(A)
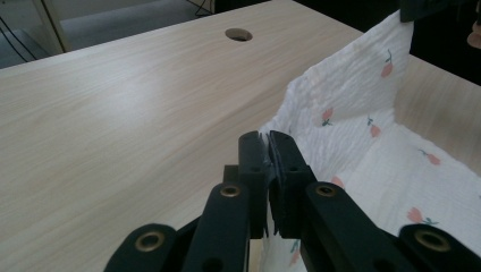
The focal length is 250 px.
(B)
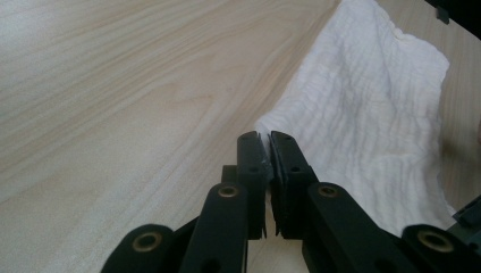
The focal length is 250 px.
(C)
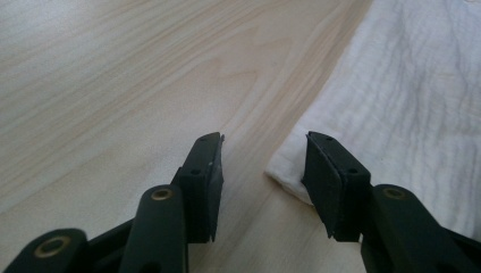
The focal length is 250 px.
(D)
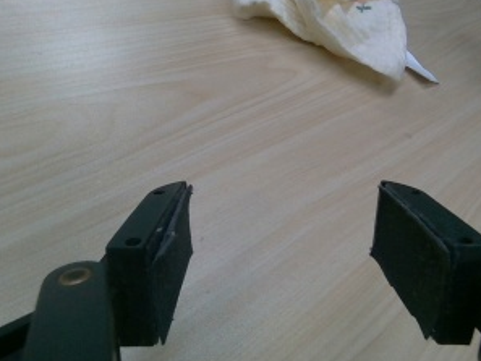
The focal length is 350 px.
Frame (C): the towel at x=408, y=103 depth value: 16 cm
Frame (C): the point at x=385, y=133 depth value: 15 cm
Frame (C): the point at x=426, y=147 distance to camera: 15 cm
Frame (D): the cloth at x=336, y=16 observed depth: 28 cm
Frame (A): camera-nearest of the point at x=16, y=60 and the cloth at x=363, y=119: the cloth at x=363, y=119
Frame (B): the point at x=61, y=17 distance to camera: 15 cm
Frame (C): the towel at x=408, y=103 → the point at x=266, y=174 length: 12 cm
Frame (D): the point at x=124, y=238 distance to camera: 7 cm
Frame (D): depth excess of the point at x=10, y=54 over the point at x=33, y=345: 15 cm
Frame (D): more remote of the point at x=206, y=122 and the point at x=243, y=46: the point at x=243, y=46
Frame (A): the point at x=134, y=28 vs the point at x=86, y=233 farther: the point at x=134, y=28
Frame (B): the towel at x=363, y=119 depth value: 18 cm
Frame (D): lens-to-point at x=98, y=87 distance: 20 cm
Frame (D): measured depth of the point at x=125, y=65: 22 cm
